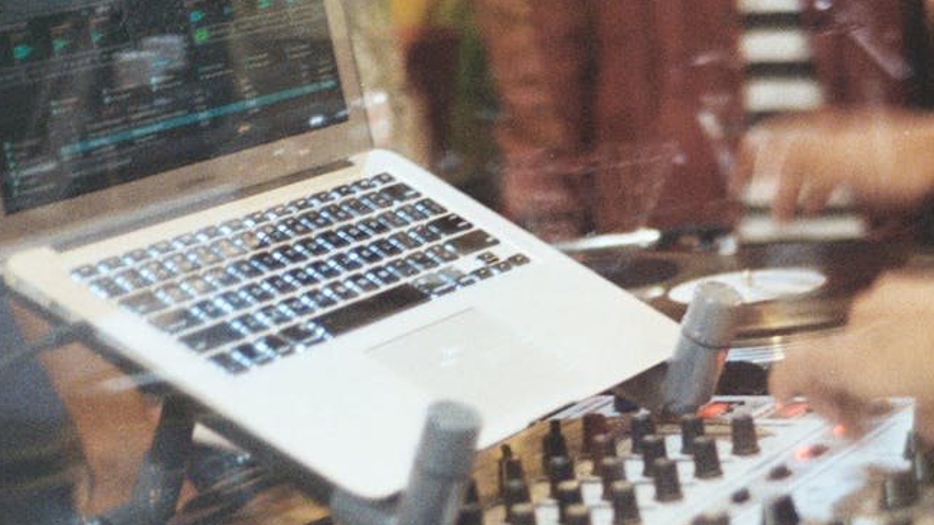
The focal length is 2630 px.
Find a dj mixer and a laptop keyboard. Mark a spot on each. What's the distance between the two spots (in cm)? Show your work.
Dj mixer: at (839, 482), depth ≈ 126.7 cm
Laptop keyboard: at (299, 268), depth ≈ 133.9 cm
Offset across the image ≈ 29.3 cm
Depth offset = 133.9 − 126.7 = 7.2 cm
Distance = √(offset across the image² + depth offset²) = √(29.3² + 7.2²) = 30.2 cm
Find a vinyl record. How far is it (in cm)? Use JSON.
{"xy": [761, 280], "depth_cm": 142.1}
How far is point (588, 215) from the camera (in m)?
1.48
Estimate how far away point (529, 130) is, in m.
1.49
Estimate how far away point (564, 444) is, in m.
1.34
